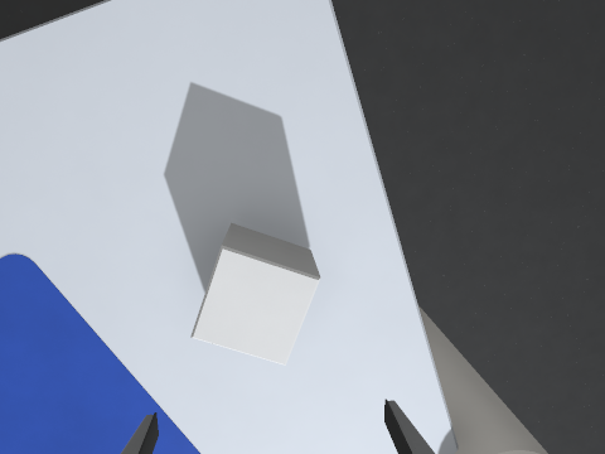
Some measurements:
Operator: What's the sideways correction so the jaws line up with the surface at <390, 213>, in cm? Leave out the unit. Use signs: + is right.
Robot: 8.0
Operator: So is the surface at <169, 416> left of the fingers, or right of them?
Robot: left
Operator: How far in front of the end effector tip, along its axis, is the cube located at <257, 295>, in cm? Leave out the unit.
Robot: 8.8
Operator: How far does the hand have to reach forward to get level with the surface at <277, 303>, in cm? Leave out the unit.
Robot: 8.8
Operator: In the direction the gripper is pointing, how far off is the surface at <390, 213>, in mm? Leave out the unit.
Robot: 141
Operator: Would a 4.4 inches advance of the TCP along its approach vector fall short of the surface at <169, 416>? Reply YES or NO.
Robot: YES
